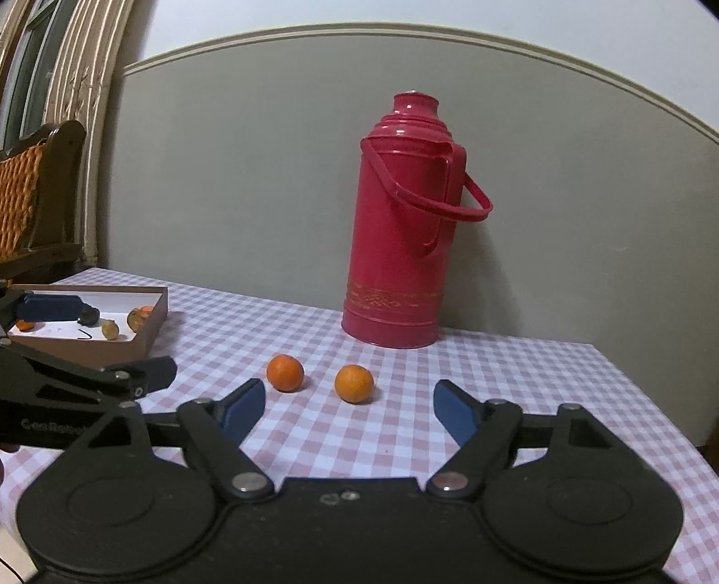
Operator: Which is closer: the spot at pixel x=518, y=254, the brown-sided box near x=149, y=330?
Robot: The brown-sided box near x=149, y=330
Operator: Is the tall red flask near x=396, y=231 more remote from the camera than the spot at pixel x=217, y=477?
Robot: Yep
Operator: the depth at the pink-checked tablecloth near x=497, y=382? In inches, please. Roughly is fine.
Robot: 15 inches
Operator: depth of the spot at pixel x=164, y=239
In inches, please. Roughly is fine.
Robot: 27 inches
Operator: Estimate the distance that separates the pink-checked tablecloth near x=497, y=382 and the brown-sided box near x=149, y=330. In inches, please. Roughly is fine.
Robot: 17 inches
Operator: How far from the camera would you say the spot at pixel x=350, y=286 is? In inches, please. Roughly is fine.
Robot: 20 inches
Operator: need distance the spot at pixel x=217, y=477 to the spot at pixel x=164, y=239
In inches, please. Roughly is fine.
Robot: 30 inches
Operator: If I'm looking through this camera, how far away is the spot at pixel x=466, y=51? In inches, please. Roughly is fine.
Robot: 19 inches
